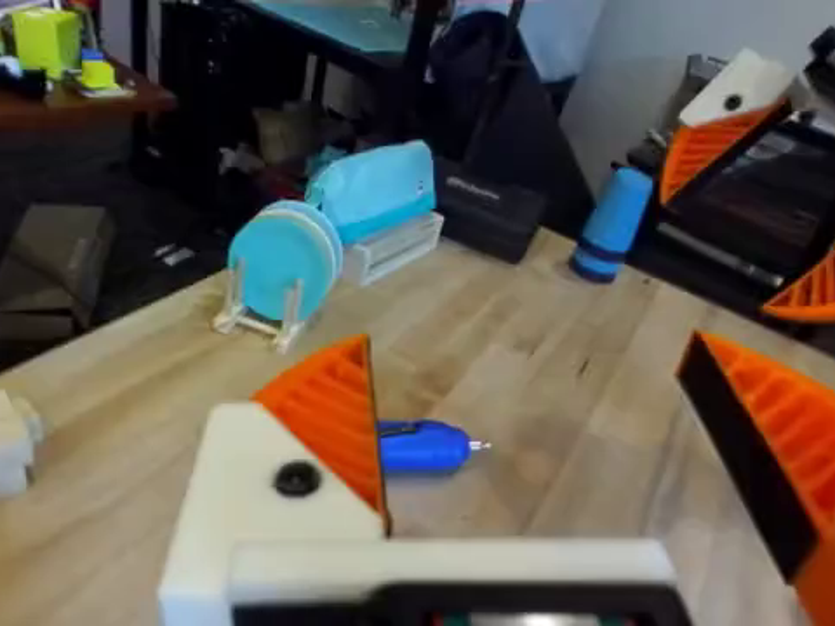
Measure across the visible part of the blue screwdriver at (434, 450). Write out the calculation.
True size ≈ 4.5 cm
Opposite edges: (434, 421), (435, 473)
Size in the image = √((435 - 434)² + (473 - 421)²) = 52 px
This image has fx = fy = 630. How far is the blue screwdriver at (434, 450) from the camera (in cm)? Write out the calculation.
Depth = focal length × true size / size in the image = 630 × 4.5 / 52 = 54.5 cm
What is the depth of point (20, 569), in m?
0.43
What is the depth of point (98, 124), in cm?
308.6
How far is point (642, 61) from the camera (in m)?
2.35
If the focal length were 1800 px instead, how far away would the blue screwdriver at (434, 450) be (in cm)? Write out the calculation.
Depth = focal length × true size / size in the image = 1800 × 4.5 / 52 = 155.8 cm
